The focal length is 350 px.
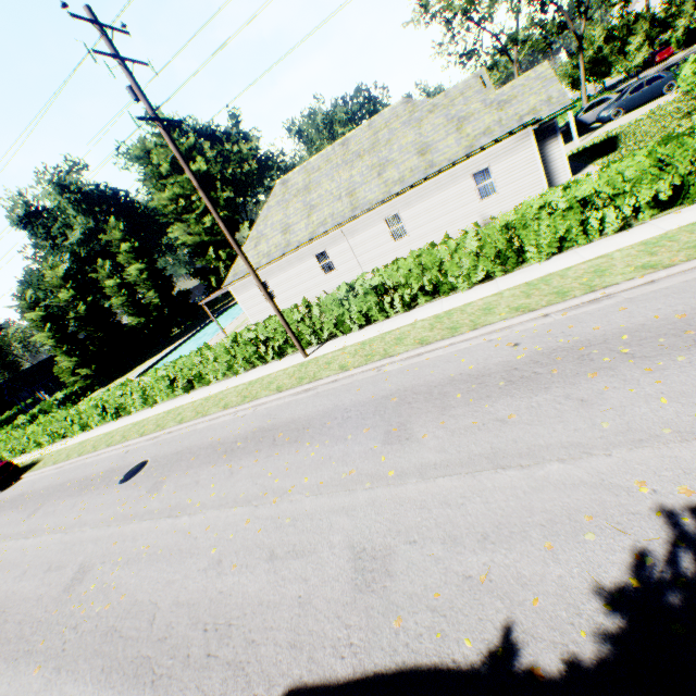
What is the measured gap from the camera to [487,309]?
9.70 m

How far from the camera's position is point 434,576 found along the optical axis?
4414mm

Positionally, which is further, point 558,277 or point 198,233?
point 198,233

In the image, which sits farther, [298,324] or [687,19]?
[687,19]

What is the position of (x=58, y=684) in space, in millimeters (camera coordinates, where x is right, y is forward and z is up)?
(-4919, 5906, -5712)

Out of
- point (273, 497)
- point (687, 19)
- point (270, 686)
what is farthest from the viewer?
point (687, 19)

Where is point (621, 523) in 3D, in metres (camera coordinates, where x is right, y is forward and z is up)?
(3.08, 3.92, -1.98)

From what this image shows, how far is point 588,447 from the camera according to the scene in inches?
192

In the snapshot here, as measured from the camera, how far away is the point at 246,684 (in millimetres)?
4422

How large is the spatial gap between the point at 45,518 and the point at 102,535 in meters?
5.66

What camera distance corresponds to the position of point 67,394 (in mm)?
37406

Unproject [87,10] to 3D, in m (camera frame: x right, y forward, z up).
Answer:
(-7.14, 9.54, 9.26)

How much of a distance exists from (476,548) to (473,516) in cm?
47

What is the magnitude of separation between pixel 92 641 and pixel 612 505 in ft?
29.0

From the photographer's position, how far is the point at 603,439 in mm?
4879

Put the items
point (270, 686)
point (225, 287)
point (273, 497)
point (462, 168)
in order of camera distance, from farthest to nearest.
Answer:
point (225, 287) > point (462, 168) > point (273, 497) > point (270, 686)

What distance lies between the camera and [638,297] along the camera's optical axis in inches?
282

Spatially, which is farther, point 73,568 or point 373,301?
point 373,301

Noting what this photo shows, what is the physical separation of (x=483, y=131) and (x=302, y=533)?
1945 cm

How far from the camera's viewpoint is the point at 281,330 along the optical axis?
47.1 feet

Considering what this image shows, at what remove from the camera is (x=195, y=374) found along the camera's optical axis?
16719 millimetres

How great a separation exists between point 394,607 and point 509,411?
3620 mm

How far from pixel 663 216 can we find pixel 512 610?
1076cm
